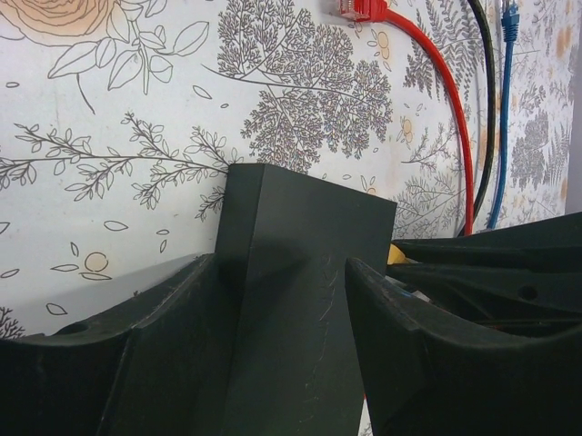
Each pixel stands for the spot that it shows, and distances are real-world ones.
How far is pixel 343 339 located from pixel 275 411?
5.0 centimetres

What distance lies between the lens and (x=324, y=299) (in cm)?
17.3

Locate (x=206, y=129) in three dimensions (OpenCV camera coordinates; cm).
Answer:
(-3.2, -3.8, 14.8)

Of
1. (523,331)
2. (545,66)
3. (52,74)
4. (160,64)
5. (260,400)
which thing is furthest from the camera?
(545,66)

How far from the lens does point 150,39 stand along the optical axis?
0.421 feet

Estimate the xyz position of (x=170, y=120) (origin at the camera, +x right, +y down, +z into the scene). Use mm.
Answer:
(-44, -39, 137)

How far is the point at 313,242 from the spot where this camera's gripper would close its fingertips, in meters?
0.021

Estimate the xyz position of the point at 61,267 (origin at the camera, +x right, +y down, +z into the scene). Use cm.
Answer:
(-7.4, 1.5, 11.8)

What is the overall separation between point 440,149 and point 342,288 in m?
0.168

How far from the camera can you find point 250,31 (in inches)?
6.14

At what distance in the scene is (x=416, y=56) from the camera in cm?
24.6

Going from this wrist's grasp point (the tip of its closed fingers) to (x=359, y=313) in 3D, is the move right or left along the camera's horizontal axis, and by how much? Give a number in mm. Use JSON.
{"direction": "right", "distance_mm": 27}

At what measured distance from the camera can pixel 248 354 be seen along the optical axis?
0.145 m

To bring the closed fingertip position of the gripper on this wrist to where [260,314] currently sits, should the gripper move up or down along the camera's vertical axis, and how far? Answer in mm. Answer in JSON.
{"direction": "down", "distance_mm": 21}

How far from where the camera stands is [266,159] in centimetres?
17.0

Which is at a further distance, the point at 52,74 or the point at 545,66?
the point at 545,66

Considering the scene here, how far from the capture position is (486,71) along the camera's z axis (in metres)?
0.328

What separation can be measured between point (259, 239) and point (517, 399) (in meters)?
0.105

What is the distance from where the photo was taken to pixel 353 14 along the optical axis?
186mm

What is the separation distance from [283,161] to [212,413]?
11.6 centimetres

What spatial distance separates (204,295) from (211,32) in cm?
10.5

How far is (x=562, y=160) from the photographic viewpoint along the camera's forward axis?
56.5cm

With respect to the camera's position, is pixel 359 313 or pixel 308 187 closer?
pixel 359 313

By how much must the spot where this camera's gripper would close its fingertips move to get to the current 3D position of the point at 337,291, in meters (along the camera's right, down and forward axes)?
(0.029, 0.017, 0.031)

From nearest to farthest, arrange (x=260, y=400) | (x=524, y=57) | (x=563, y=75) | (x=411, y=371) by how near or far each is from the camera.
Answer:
1. (x=411, y=371)
2. (x=260, y=400)
3. (x=524, y=57)
4. (x=563, y=75)

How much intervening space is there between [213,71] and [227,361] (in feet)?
0.388
